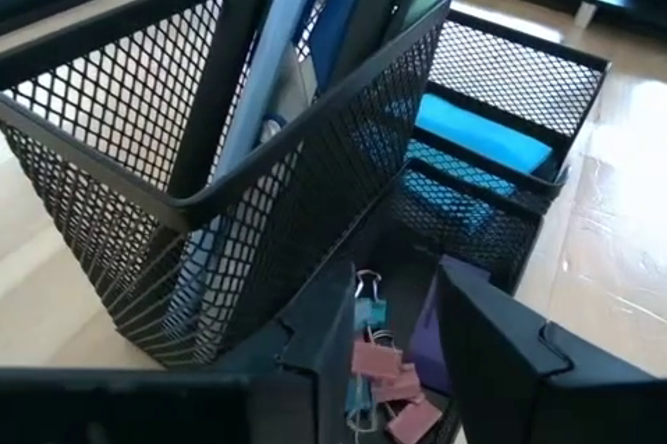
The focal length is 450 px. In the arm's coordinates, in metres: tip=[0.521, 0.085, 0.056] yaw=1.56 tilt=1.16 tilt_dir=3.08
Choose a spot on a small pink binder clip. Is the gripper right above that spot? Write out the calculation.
Small pink binder clip: at (403, 389)
Going straight down, the gripper lands at: (369, 374)
Offset right in the picture: about 0.011 m
Offset up in the picture: about -0.002 m
Picture right, in the arm's axes = (cos(yaw), sin(yaw)) = (cos(1.56), sin(1.56)) = (0.011, 1.000)
Picture up, in the arm's axes = (-sin(yaw), cos(yaw)) = (-1.000, 0.011)
Move = offset right * picture right + offset up * picture up = 0.011 * (0.011, 1.000) + (-0.002) * (-1.000, 0.011) = (0.002, 0.011) m
Target = tip + move = (0.521, 0.085) + (0.002, 0.011) = (0.523, 0.096) m
Length of the move = sqrt(0.002^2 + 0.011^2) = 0.011 m
Lined up (within 0.02 m)? 0.011 < 0.02, so yes
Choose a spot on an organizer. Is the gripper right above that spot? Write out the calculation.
Organizer: at (81, 155)
Going straight down, the gripper lands at: (369, 374)
Offset right in the picture: about -0.058 m
Offset up in the picture: about -0.009 m, ignoring height (the point only appears above the landing spot because of the viewpoint)
Picture right, in the arm's axes = (cos(yaw), sin(yaw)) = (cos(1.56), sin(1.56)) = (0.011, 1.000)
Picture up, in the arm's axes = (-sin(yaw), cos(yaw)) = (-1.000, 0.011)
Move = offset right * picture right + offset up * picture up = -0.058 * (0.011, 1.000) + (-0.009) * (-1.000, 0.011) = (0.008, -0.058) m
Target = tip + move = (0.521, 0.085) + (0.008, -0.058) = (0.529, 0.027) m
Length of the move = sqrt(0.008^2 + (-0.058)^2) = 0.059 m
Lined up (within 0.02 m)? 0.059 >= 0.02, so no
